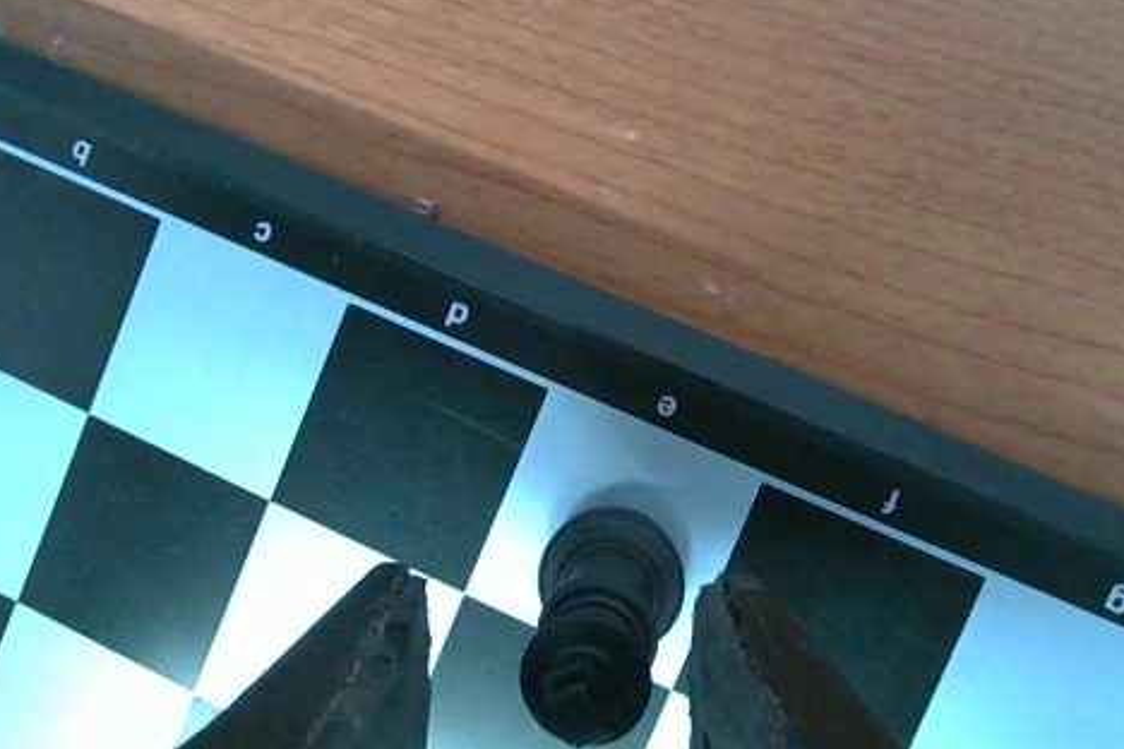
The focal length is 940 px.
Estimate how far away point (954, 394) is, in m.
0.140
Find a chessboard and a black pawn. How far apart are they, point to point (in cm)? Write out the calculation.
Chessboard: at (106, 445), depth: about 14.1 cm
Black pawn: at (613, 577), depth: about 11.2 cm
Difference across the image: about 7.5 cm
Depth difference = 14.1 - 11.2 = 2.9 cm
Total distance = sqrt(difference across the image^2 + depth difference^2) = sqrt(7.5^2 + 2.9^2) = 8.0 cm
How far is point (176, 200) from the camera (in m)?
0.139
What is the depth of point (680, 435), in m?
0.129
